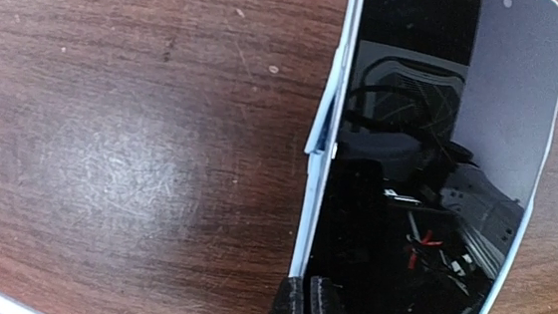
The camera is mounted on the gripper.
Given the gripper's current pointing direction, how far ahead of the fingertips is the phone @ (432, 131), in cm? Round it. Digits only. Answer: 2
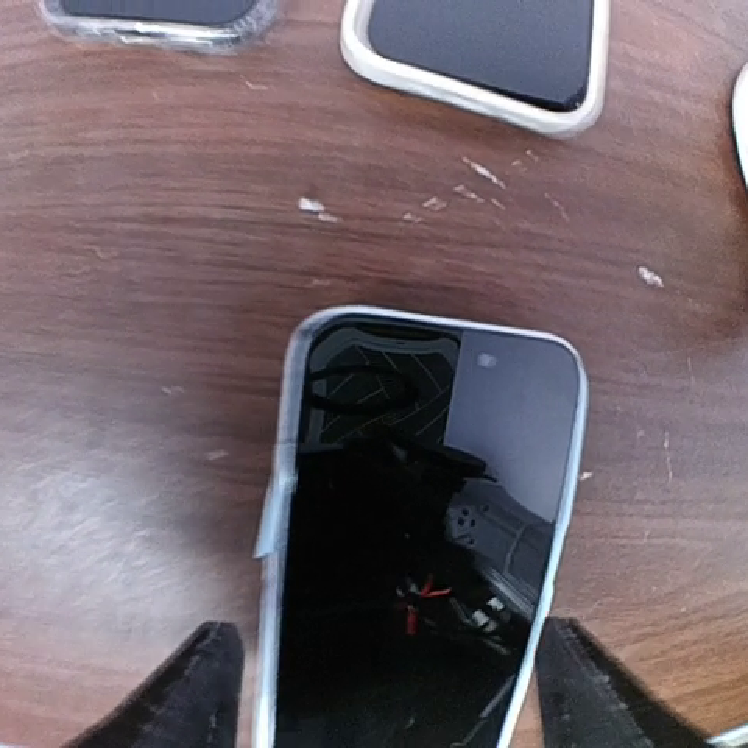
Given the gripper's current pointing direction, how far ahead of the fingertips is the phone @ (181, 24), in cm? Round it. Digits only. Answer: 8
